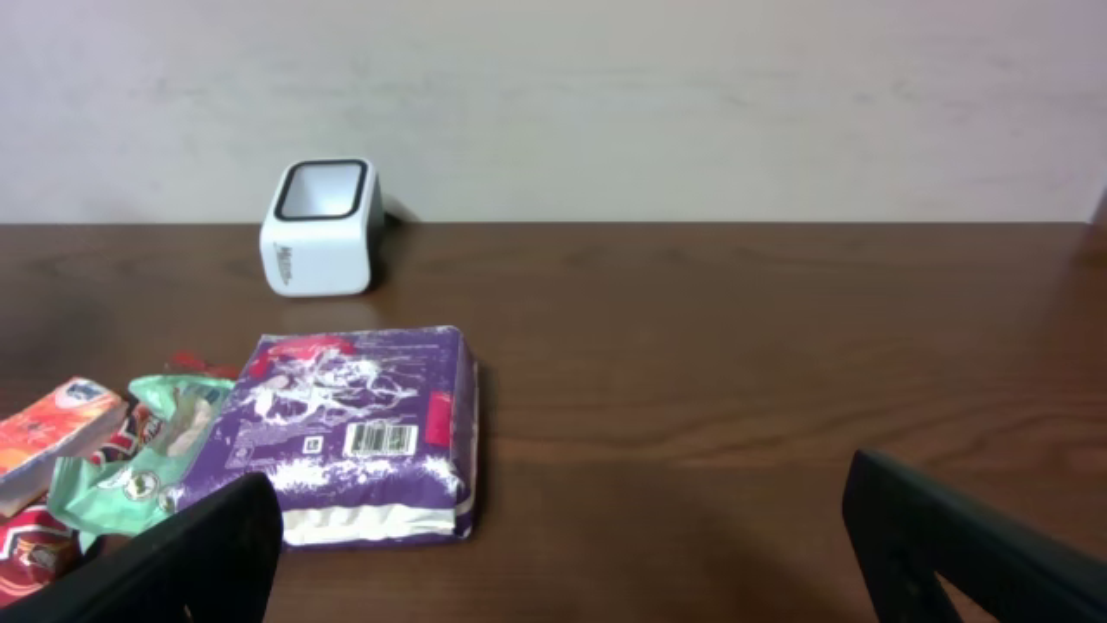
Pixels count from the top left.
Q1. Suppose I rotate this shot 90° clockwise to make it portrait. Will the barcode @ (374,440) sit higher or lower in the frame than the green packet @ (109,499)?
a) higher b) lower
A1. b

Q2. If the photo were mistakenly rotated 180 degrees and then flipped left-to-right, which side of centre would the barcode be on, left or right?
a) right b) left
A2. b

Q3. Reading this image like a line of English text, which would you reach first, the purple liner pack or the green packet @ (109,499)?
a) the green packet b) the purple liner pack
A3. a

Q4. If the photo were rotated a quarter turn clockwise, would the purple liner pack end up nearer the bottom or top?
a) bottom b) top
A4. b

